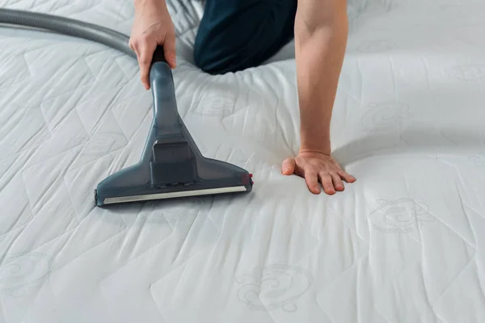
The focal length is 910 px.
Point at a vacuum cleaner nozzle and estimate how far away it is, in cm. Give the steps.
Pixel: (170, 156)
Edge pixels: (156, 49), (177, 196)
Size in pixels = √((177 - 156)² + (196 - 49)²) = 148 px
Real size ≈ 26.0 cm
Depth = focal length × real size / size in pixels = 910 × 26.0 / 148 = 159.9 cm
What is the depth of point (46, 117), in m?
1.878
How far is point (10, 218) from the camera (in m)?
1.568
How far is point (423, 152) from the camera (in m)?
1.744
